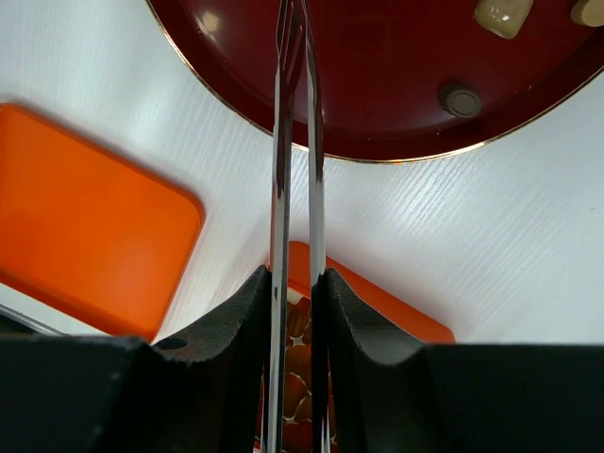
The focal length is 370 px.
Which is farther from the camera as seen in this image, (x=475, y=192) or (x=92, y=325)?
(x=92, y=325)

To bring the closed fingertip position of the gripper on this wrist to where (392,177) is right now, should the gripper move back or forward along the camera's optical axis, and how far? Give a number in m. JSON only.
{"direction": "forward", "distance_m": 0.117}

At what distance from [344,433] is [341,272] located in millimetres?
223

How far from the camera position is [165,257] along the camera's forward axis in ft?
1.072

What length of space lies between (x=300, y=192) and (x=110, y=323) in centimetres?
24.8

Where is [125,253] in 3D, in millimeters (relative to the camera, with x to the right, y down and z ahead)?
(-160, 25, 332)

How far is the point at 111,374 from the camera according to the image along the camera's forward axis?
1.28 inches

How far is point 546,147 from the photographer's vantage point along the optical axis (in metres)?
0.243

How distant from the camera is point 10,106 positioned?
277 mm

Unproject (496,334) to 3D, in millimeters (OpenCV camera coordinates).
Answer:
(167, 94, 316)

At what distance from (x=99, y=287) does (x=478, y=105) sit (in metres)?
0.358

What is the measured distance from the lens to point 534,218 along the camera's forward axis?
0.871 ft

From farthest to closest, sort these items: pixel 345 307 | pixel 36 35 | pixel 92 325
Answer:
pixel 92 325, pixel 36 35, pixel 345 307

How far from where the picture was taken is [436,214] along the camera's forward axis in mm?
275

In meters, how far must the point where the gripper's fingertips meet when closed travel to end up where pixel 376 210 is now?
0.146

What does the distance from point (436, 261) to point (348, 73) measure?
0.519 ft

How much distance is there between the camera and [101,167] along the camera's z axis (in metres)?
0.295

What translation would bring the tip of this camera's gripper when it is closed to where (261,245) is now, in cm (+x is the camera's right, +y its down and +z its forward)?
(-3.2, -0.2, 15.9)

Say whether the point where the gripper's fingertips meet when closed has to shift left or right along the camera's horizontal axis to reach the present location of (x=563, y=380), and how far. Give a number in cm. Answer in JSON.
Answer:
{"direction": "right", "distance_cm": 2.6}

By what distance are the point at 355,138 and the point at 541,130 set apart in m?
0.120

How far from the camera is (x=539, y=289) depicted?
291mm

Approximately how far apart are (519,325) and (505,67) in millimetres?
209

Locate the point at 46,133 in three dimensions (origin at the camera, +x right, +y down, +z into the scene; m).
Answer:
(-0.202, -0.073, 0.288)

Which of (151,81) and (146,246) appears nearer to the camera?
(151,81)

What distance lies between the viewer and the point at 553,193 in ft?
0.840

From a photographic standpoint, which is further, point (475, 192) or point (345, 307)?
point (475, 192)

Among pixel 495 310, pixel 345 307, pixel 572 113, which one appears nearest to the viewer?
pixel 345 307
